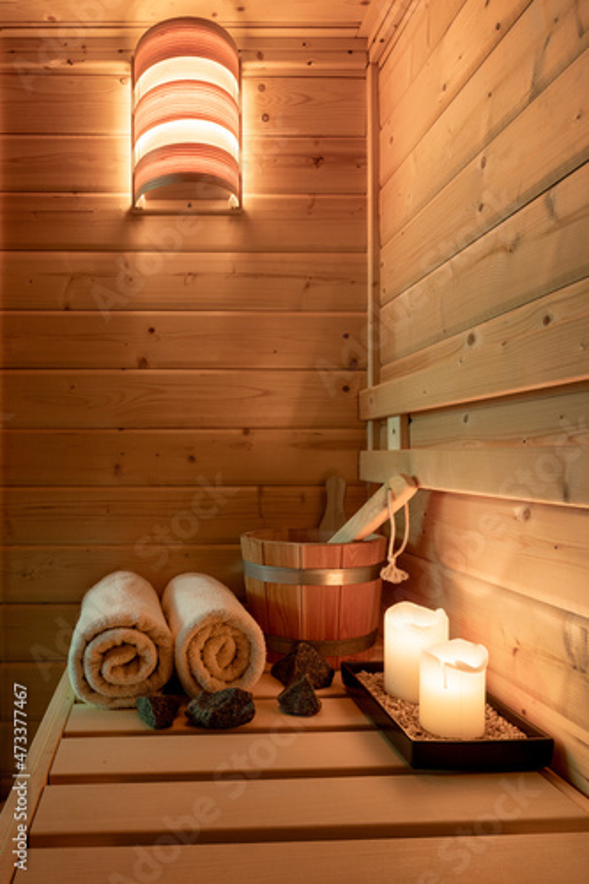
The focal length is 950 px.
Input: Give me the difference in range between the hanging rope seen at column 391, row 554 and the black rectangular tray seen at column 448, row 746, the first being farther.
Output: 0.35 m
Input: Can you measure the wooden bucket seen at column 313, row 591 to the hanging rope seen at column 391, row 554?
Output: 0.14 m
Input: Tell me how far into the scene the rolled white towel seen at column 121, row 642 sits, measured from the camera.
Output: 1.34 m
